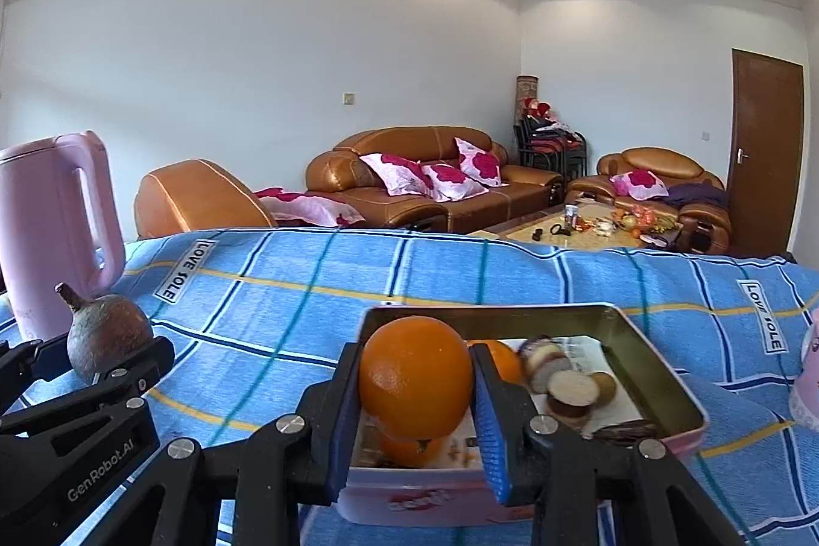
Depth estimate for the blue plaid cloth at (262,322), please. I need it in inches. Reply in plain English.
From where the picture was taken, the blue plaid cloth at (262,322) is about 12.2 inches away.

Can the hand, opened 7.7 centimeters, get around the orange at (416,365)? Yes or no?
yes

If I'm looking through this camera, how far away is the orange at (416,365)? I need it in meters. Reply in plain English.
The estimated depth of the orange at (416,365) from the camera is 0.100 meters.

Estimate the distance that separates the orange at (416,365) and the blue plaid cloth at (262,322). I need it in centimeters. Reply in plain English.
The segment joining the orange at (416,365) and the blue plaid cloth at (262,322) has a length of 25.1 centimeters.

